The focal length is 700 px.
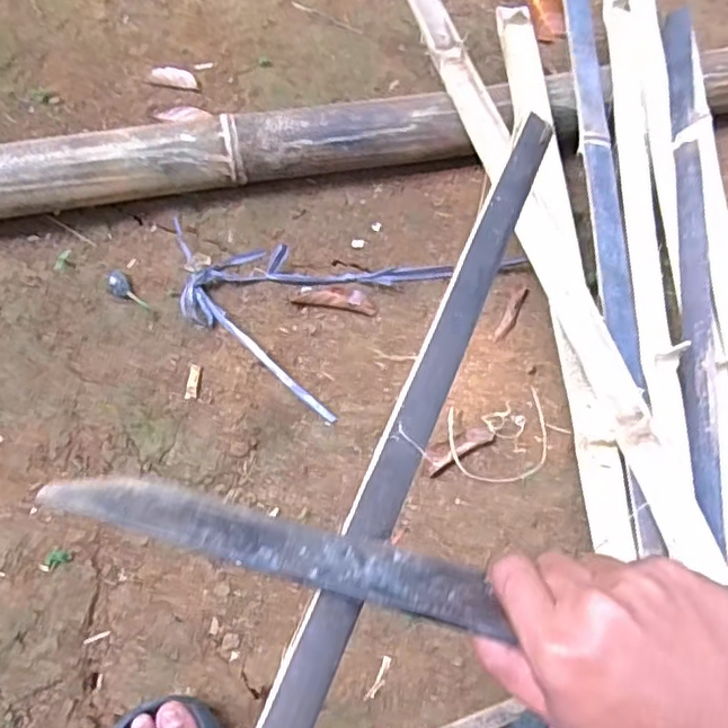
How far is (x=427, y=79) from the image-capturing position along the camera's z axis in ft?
3.108

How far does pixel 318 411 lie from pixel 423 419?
35.9 centimetres

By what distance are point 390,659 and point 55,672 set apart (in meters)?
0.301

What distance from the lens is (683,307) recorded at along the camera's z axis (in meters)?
0.727

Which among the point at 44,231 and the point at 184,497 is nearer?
the point at 184,497

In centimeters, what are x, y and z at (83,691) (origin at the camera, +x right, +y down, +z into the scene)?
(-25.1, 29.4, 62.4)

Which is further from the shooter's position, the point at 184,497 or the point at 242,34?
the point at 242,34

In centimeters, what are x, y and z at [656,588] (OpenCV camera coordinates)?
(11.7, 9.0, 27.9)

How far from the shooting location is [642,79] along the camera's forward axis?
2.713 ft

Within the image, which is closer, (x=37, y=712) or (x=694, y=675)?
(x=694, y=675)

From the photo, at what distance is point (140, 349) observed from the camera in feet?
2.522

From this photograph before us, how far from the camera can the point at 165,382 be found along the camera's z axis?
29.42 inches

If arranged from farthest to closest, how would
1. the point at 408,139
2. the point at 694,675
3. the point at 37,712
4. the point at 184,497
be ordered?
the point at 408,139 → the point at 37,712 → the point at 184,497 → the point at 694,675

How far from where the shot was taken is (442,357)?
0.400 metres

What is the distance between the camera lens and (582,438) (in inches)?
26.77

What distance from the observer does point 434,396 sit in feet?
1.279

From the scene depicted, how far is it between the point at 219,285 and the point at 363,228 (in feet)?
0.614

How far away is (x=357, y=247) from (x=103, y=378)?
0.325m

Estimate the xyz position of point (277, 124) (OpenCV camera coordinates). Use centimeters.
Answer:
(-9.9, -27.5, 80.0)

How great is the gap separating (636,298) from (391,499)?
19.59 inches

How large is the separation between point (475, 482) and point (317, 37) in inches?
26.43

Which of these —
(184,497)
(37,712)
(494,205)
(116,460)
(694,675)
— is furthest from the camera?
(116,460)

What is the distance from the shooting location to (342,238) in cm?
83.5
